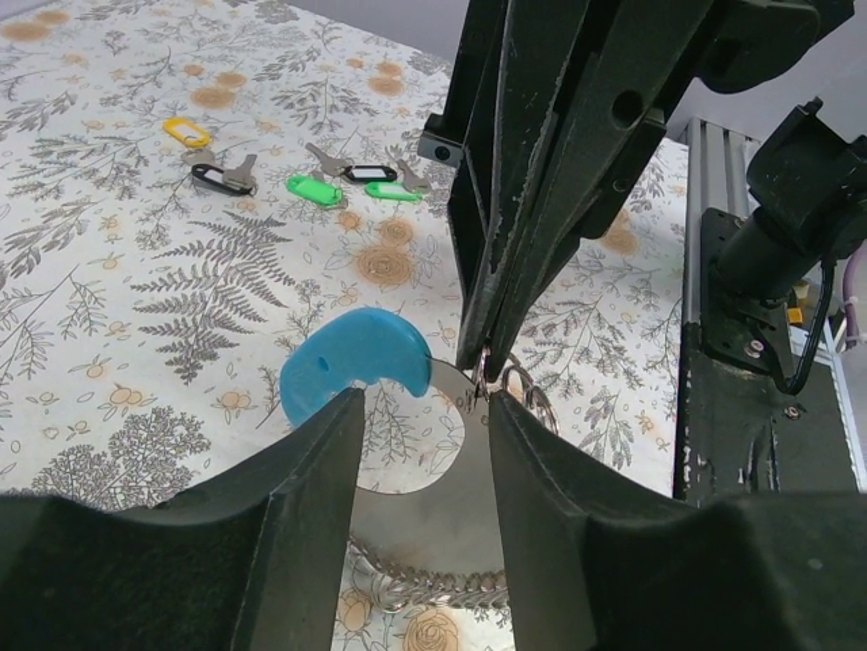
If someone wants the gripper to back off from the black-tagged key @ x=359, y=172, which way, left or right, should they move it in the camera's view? Right
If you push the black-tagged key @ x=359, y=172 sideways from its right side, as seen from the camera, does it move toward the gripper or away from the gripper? Away from the gripper
